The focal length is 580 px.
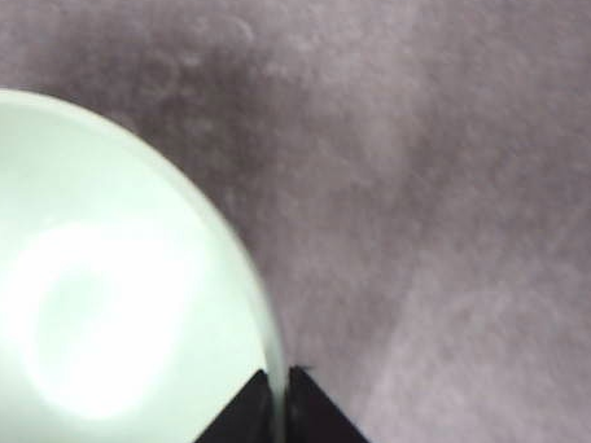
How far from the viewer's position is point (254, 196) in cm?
17.5

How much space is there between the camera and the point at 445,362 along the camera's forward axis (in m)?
0.167

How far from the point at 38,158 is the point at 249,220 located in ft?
0.201

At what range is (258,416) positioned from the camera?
100 mm

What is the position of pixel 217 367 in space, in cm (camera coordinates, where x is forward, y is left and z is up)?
(14.7, 2.0, -3.7)

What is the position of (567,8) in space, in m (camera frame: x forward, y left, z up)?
(0.162, -0.072, 0.056)

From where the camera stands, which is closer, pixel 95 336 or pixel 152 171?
pixel 152 171

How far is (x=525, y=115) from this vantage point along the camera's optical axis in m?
0.163

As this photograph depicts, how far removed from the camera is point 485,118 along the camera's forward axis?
6.49 inches

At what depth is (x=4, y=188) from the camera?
146mm

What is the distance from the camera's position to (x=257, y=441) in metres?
0.092

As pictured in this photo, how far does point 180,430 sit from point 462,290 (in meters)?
0.086

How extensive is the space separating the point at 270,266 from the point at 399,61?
6.9cm

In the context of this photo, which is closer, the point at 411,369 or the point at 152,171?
the point at 152,171

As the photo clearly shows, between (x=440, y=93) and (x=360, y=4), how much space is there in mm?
34

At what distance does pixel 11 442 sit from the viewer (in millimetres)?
156

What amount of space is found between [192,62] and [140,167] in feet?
0.179

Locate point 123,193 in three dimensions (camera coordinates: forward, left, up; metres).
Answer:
(0.145, 0.043, 0.007)

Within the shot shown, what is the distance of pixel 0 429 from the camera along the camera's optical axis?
6.15 inches

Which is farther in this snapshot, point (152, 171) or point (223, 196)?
point (223, 196)

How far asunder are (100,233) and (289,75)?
7.0 cm
